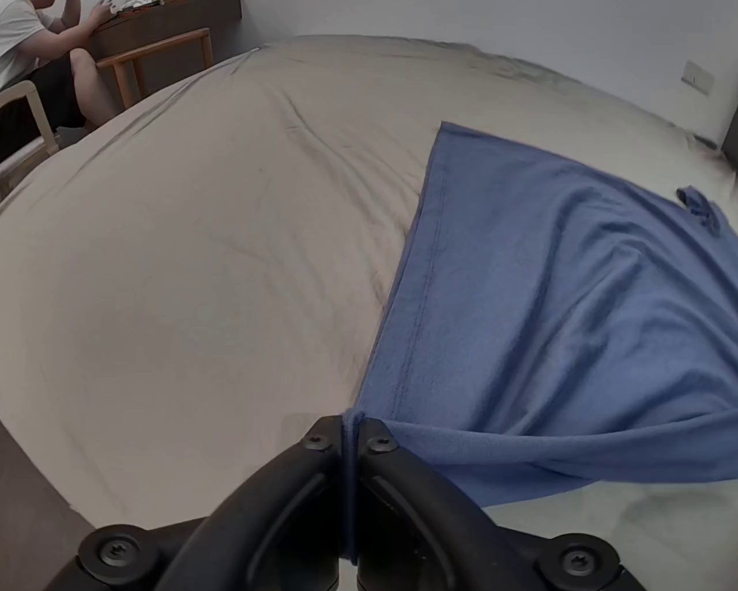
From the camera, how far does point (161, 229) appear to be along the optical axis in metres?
0.28

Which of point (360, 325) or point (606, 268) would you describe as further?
point (606, 268)

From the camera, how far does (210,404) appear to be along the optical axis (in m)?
0.19

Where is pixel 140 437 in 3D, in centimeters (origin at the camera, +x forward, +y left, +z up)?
(16.6, 14.5, -9.4)

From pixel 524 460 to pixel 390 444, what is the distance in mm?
105

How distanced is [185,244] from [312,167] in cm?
16.5

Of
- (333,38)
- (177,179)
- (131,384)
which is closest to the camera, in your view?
(131,384)

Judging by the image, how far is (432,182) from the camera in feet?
1.11

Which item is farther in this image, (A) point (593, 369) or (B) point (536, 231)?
(B) point (536, 231)

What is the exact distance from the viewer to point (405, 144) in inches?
15.53

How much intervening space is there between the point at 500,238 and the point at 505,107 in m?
0.44

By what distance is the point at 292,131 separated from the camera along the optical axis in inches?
16.13

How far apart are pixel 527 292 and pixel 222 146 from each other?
1.330 ft

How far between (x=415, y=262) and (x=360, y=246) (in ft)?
0.16

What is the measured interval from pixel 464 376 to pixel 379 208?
178 mm

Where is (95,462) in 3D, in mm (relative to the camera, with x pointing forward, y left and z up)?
(148, 178, -114)

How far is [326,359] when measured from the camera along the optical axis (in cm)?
21.0

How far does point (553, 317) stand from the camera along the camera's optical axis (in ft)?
0.74

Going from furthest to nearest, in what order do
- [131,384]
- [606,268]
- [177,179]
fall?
[177,179] → [606,268] → [131,384]

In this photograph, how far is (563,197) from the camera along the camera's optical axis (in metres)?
0.33

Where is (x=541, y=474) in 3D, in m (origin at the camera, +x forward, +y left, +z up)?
(0.154, -0.098, -0.103)

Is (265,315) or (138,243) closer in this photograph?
(265,315)

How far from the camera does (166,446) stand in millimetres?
165
